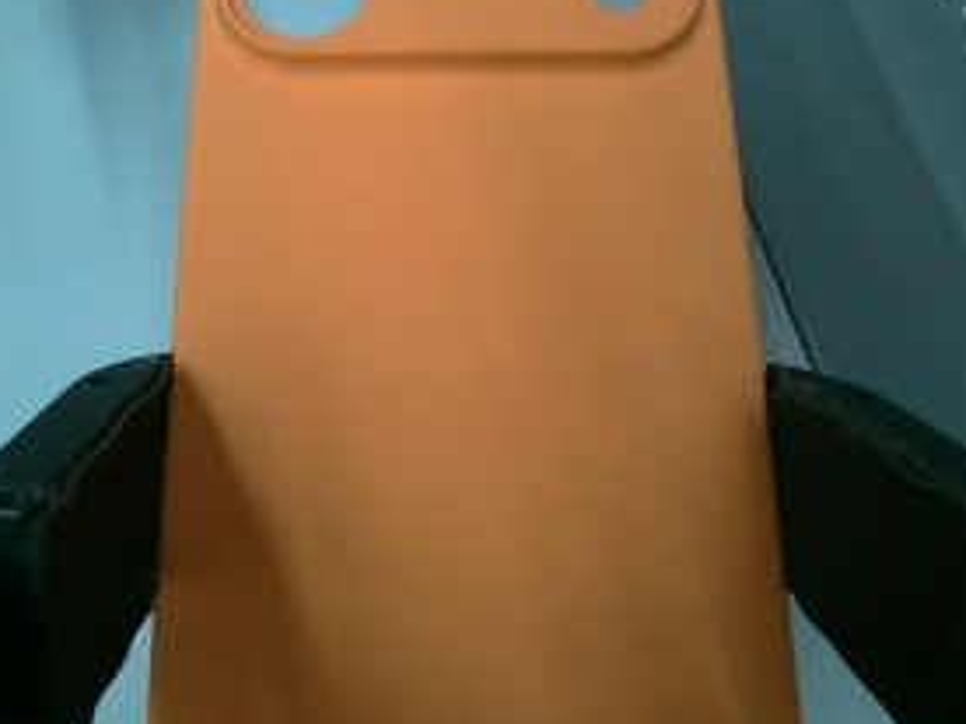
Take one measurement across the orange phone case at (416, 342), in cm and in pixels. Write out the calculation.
Real span ≈ 6.4 cm
Opposite edges: (176, 342), (757, 342)
Apparent span = 757 − 176 = 581 px
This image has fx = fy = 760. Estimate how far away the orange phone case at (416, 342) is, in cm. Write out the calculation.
Distance from the camera = focal length × real span / apparent span = 760 × 6.4 / 581 = 8.4 cm
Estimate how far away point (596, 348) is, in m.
0.08
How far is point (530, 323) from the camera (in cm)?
8.3
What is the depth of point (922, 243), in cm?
16.5
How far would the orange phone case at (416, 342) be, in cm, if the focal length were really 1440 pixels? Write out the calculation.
Distance from the camera = focal length × real span / apparent span = 1440 × 6.4 / 581 = 15.9 cm
